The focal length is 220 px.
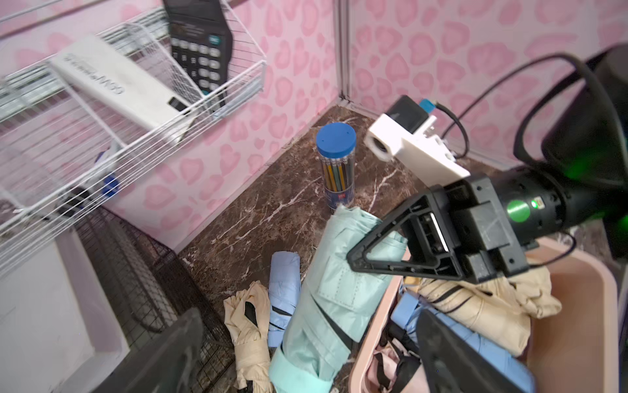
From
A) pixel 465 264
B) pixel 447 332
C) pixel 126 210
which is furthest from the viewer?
pixel 126 210

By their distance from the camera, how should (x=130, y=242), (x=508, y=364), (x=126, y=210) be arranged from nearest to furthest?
(x=508, y=364), (x=130, y=242), (x=126, y=210)

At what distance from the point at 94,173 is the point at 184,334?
1.030ft

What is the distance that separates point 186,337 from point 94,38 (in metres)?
0.368

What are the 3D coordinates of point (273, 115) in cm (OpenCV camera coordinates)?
(-9.5, -21.2, 62.5)

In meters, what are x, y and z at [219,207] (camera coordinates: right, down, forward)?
(-0.246, 0.030, 0.619)

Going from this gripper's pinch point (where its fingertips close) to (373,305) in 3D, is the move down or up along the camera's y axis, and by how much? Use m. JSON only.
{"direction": "down", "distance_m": 0.032}

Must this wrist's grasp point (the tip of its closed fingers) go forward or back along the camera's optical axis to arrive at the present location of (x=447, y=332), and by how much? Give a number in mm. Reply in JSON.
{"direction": "back", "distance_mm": 18}

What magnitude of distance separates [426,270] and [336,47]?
2.301 feet

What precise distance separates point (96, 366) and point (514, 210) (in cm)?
39.1

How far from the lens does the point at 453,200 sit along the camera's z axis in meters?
0.163

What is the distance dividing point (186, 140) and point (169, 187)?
22.6 centimetres

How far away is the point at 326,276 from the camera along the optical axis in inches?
7.08

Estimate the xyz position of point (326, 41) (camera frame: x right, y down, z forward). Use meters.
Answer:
(0.059, -0.424, 0.644)

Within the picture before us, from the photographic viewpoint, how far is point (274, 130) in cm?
65.0

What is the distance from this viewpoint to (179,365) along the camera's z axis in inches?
3.18

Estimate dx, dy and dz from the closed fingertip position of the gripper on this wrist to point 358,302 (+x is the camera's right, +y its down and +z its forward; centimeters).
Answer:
(4.0, 2.8, 7.8)

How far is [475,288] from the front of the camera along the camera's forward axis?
0.319 meters

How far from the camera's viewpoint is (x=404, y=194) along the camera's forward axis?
0.525 m

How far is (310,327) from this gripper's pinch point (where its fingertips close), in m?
0.098

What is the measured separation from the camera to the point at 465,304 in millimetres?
318

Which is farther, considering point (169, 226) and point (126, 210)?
point (169, 226)

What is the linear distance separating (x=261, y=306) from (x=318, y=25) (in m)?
0.656

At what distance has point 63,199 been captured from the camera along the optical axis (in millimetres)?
256

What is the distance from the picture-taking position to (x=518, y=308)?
28.7 cm

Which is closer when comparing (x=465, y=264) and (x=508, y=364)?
(x=465, y=264)

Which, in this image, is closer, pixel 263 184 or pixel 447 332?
pixel 447 332
